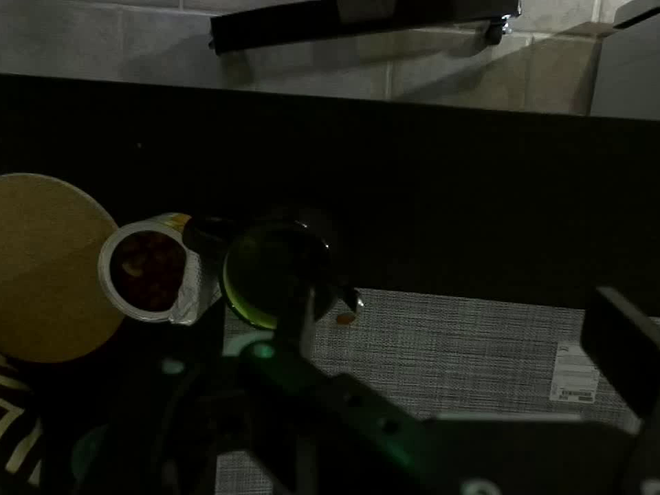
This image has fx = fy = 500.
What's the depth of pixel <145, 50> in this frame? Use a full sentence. From the look of it, pixel <145, 50> is 120.5 cm from the camera.
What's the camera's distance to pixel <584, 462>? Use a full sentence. The distance from the camera to pixel <584, 462> comes out to 8.3 cm.
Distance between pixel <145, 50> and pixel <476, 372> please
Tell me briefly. As the crow flies, pixel <145, 50> to pixel <476, 372> is 109.1 cm.
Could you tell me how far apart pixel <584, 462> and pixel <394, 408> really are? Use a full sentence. A straight line from pixel <584, 462> to pixel <394, 408> would be 3.3 cm long.
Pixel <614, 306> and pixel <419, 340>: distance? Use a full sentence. Measured in 3D, the distance from pixel <614, 306> to pixel <419, 340> is 35.1 cm.
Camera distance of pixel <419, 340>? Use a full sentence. The distance from the camera to pixel <419, 340> comes out to 48.1 cm.
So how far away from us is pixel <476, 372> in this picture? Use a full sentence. From the look of it, pixel <476, 372> is 48.4 cm from the camera.
